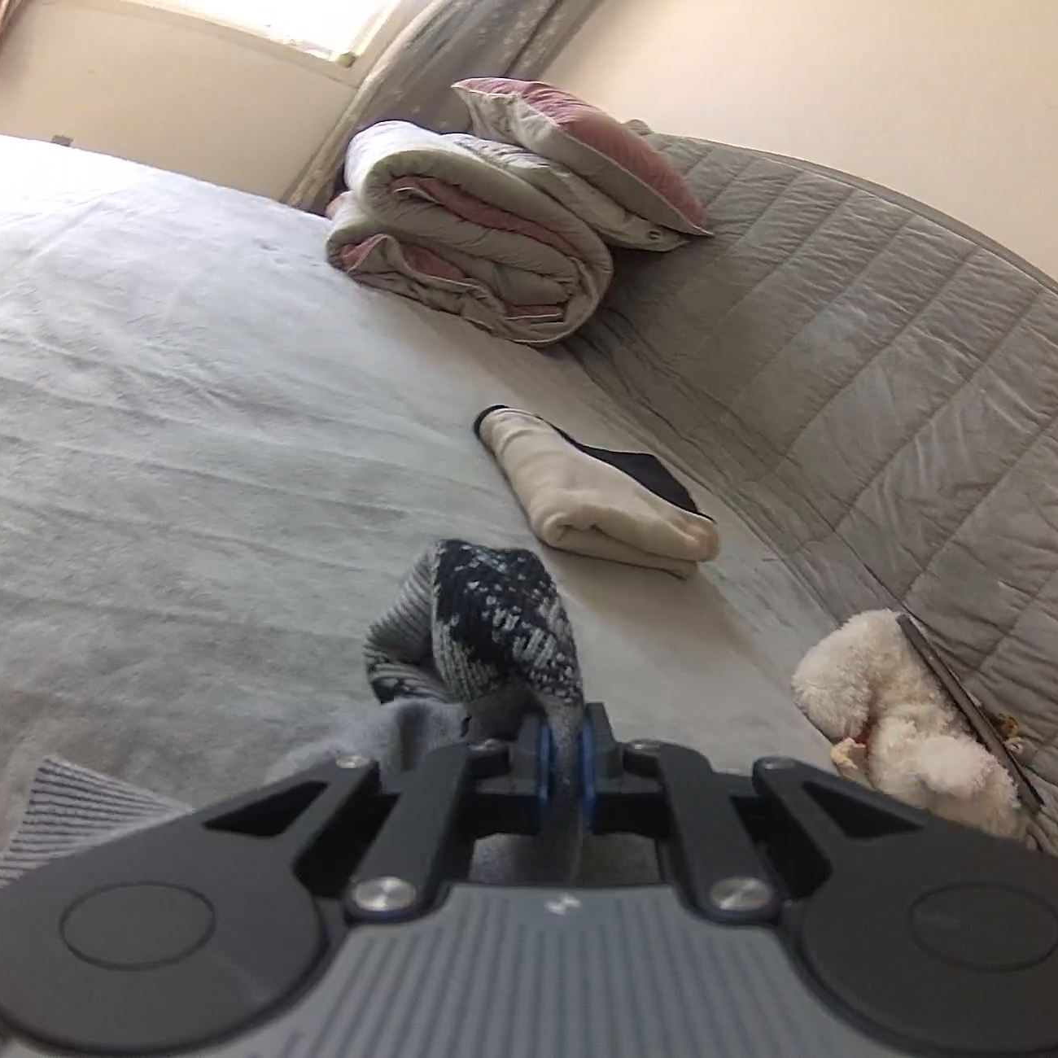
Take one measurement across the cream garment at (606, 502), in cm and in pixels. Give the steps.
True size ~ 21.3 cm
Edge pixels: (500, 466), (718, 540)
Size in pixels = sqrt((718 - 500)**2 + (540 - 466)**2) = 230 px
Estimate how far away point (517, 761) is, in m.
0.106
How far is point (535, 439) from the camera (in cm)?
54.2
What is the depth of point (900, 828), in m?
0.070
